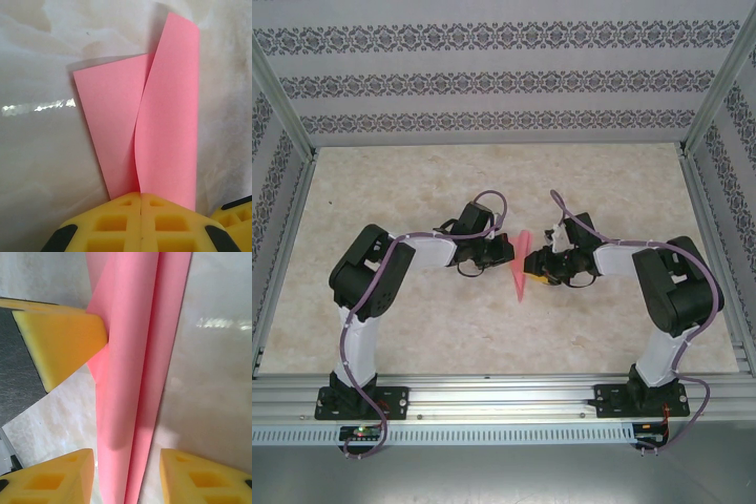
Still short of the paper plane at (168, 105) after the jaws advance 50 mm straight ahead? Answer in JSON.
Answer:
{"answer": false}
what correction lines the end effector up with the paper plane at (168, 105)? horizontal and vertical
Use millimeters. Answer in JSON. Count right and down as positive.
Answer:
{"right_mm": 13, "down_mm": -39}
